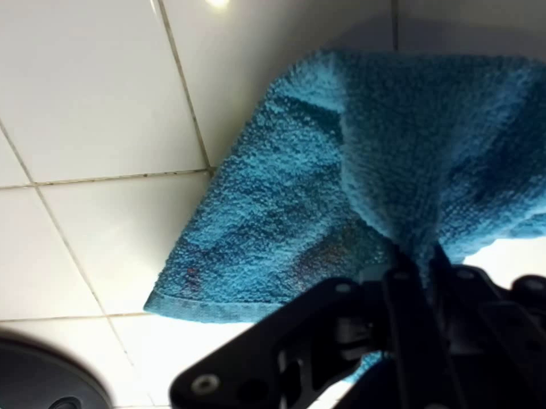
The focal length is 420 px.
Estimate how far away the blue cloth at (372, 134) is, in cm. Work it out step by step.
Physical span ≈ 8.1 cm
Opposite edges: (348, 52), (407, 253)
Span in the image = √((407 - 348)² + (253 - 52)²) = 209 px
Distance from the camera = focal length × physical span / span in the image = 420 × 8.1 / 209 = 16.3 cm
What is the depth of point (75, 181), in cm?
25.5
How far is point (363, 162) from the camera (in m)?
0.152
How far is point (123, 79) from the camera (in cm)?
22.0
